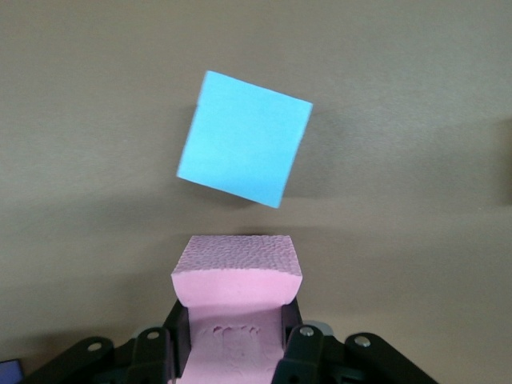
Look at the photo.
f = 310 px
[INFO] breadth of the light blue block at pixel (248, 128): 58 mm
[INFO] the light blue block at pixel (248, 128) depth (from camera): 166 mm
